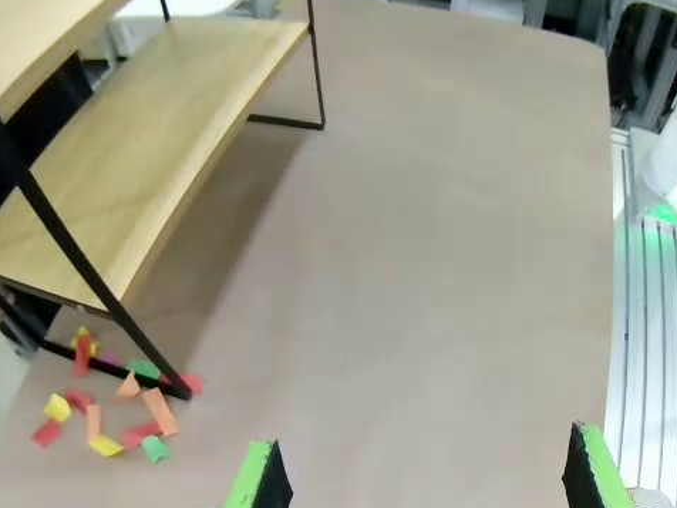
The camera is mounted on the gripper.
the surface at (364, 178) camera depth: 63.4 centimeters.
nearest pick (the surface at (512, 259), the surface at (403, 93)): The surface at (512, 259).
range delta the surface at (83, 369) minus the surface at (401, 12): -40.8 centimeters.
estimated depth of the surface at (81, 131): 48.2 centimeters.
